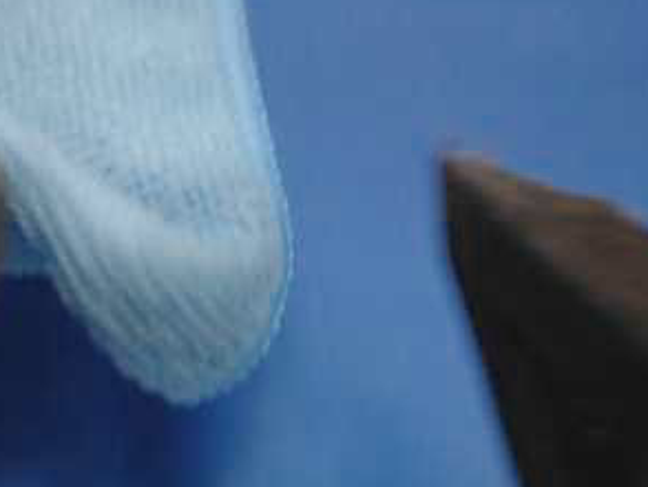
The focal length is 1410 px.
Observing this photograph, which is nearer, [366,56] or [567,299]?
[567,299]

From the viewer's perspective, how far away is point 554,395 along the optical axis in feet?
0.458

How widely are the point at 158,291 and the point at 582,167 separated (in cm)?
7.7

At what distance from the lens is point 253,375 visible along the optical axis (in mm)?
209

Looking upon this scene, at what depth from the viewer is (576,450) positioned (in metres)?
0.136

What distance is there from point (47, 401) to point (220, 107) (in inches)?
1.97

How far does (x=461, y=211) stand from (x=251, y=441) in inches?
2.49

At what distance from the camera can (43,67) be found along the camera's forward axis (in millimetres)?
204

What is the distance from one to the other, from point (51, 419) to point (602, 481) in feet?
0.310

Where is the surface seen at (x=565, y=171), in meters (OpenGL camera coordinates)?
(0.038, 0.011, -0.225)

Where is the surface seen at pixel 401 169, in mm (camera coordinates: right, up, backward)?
(12, 12, -220)

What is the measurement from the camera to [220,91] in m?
0.211

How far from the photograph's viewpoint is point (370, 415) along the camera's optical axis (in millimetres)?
210

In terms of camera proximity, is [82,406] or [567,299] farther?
[82,406]

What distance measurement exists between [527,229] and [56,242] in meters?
0.072

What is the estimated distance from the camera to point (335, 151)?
0.717 feet

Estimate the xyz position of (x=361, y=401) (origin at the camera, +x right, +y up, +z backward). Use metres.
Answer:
(0.005, -0.023, -0.211)

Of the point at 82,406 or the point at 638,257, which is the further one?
the point at 82,406

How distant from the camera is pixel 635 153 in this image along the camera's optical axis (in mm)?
227

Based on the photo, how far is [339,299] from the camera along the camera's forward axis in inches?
8.40

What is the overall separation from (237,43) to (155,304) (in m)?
0.051
